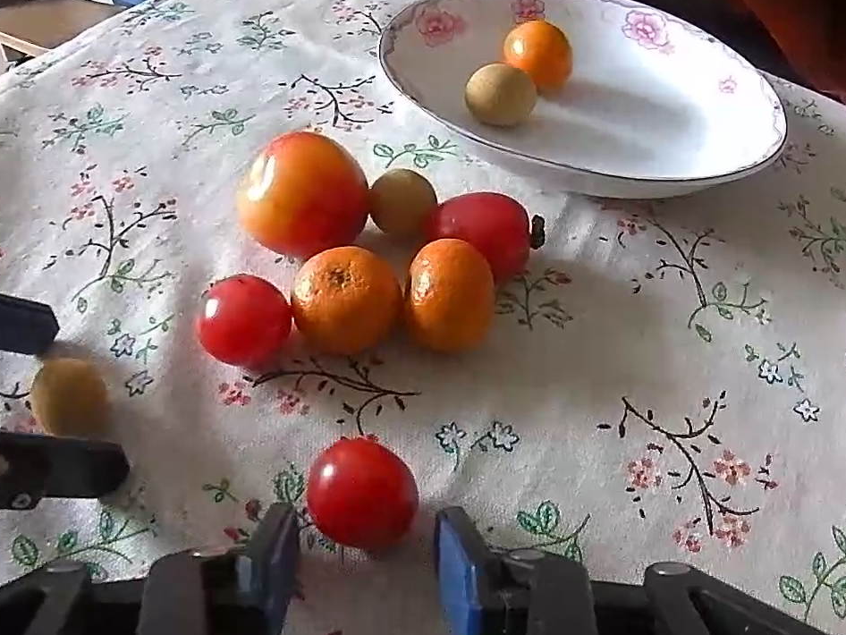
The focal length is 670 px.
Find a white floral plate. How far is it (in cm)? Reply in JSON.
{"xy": [659, 111], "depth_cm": 28.2}
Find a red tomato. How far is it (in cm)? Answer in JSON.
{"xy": [360, 498], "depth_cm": 14.3}
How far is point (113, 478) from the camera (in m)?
0.17
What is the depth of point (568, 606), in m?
0.08
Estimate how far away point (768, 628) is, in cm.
6.6
